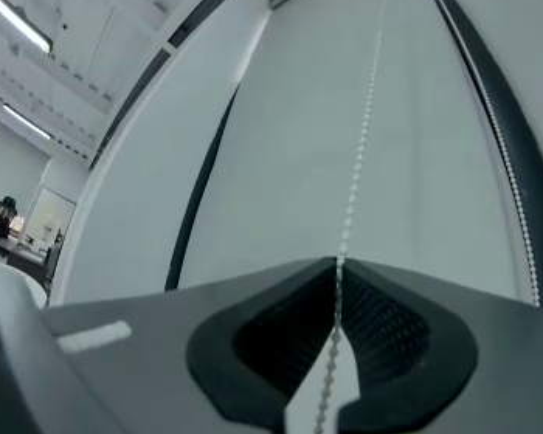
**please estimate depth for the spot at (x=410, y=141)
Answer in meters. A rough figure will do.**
About 0.28 m

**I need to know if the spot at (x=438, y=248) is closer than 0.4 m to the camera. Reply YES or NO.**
YES

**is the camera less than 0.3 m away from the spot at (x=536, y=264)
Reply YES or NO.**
YES

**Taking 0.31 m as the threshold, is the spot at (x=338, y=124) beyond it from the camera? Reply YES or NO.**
YES

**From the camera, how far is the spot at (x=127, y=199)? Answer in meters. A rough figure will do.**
About 0.58 m

